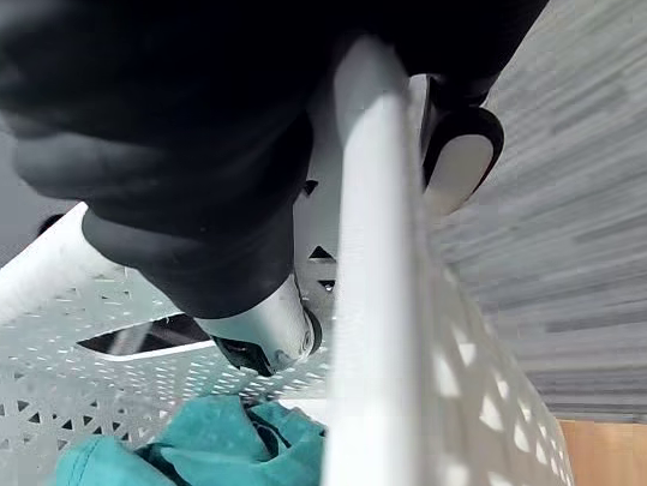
If I drew a straight line from the surface at (219, 229) to the surface at (169, 163), how long would it be? Answer in a sentence. Answer: The 3D distance between the surface at (219, 229) and the surface at (169, 163) comes to 0.6 inches.
If I drew a straight line from the surface at (640, 78) to the surface at (21, 142), how long would it be? Answer in a sentence. Answer: The 3D distance between the surface at (640, 78) and the surface at (21, 142) comes to 44.7 inches.
If I drew a straight line from the surface at (501, 59) to the surface at (238, 365), how long would it be? Answer in a sentence. Answer: The 3D distance between the surface at (501, 59) and the surface at (238, 365) comes to 4.4 inches.
Say whether the surface at (238, 365) sits closer to the lens than the surface at (169, 163) does. (yes/no) Answer: No
Tell me the distance between the camera and the surface at (21, 142). Answer in a sentence. Answer: The photo places the surface at (21, 142) at a depth of 2.0 inches.
Is the surface at (28, 298) farther from the camera than the surface at (501, 59)? (yes/no) Answer: Yes
How far away from the viewer does the surface at (640, 78) sit? Answer in a sentence. Answer: The camera is separated from the surface at (640, 78) by 32.7 inches.
